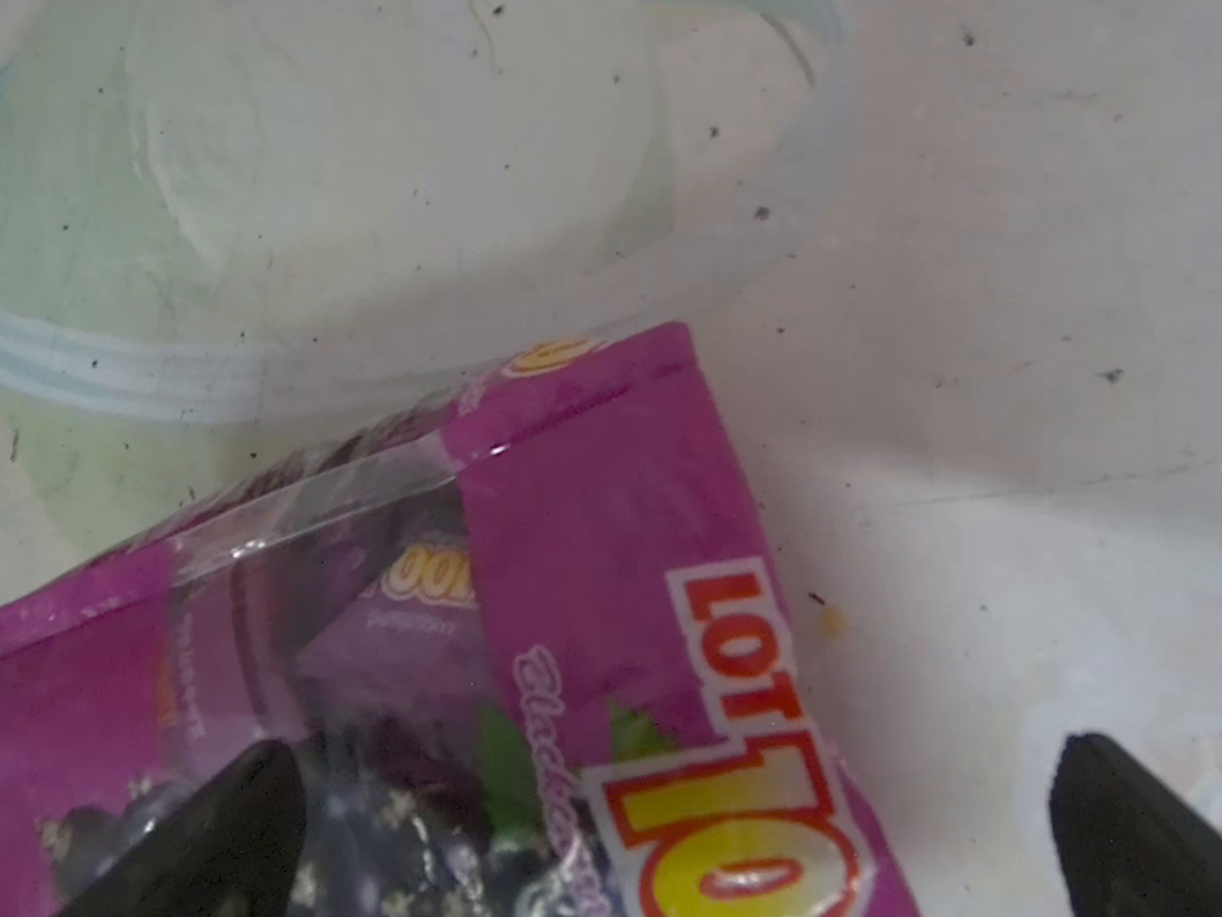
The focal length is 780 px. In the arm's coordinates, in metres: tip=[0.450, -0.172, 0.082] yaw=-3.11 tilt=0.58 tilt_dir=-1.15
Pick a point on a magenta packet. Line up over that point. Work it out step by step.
Magenta packet: pixel (476, 603)
Where the gripper would land: (688, 772)
Offset right in the picture ≈ -0.030 m
Offset up in the picture ≈ 0.018 m
Picture right, in the arm's axes = (cos(yaw), sin(yaw)) = (cos(-3.11), sin(-3.11)) = (-1.000, -0.032)
Picture up, in the arm's axes = (-sin(yaw), cos(yaw)) = (0.032, -1.000)
Move = offset right · picture right + offset up · picture up = -0.030 · (-1.000, -0.032) + 0.018 · (0.032, -1.000) = (0.031, -0.017) m
Target = tip + move = (0.450, -0.172) + (0.031, -0.017) = (0.481, -0.189) m
Length of the move = √(0.031² + (-0.017)²) = 0.035 m
Lined up to begin with (within 0.02 m)? 0.035 ≥ 0.02, so no
